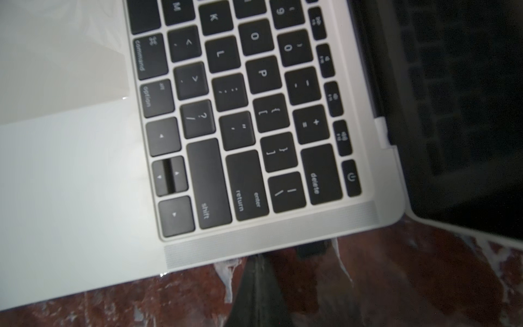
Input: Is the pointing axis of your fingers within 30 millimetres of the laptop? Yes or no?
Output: No.
